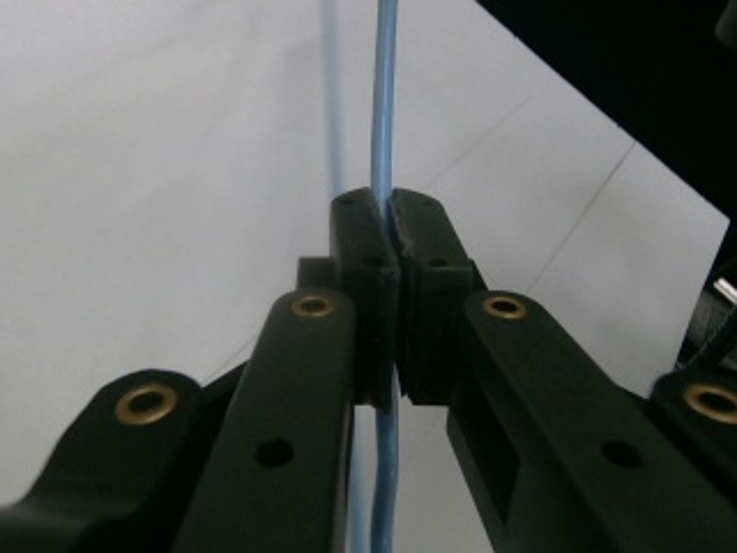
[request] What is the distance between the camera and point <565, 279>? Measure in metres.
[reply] Around 0.337 metres.
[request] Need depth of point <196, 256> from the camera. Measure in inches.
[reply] I'd say 9.4 inches.
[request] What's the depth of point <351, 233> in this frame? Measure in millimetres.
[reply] I'd estimate 101 millimetres.
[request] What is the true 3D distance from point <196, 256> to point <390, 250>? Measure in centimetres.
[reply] They're about 16.9 centimetres apart.
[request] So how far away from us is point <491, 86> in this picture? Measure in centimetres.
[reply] Close to 40.6 centimetres.
